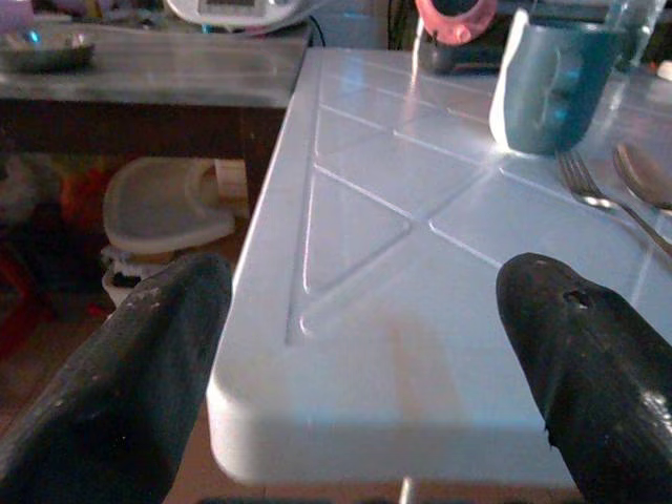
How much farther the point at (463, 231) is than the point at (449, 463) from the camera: 9.4 centimetres.
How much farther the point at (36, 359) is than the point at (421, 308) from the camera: 76.7 centimetres.
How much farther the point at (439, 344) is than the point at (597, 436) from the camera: 10.4 centimetres.
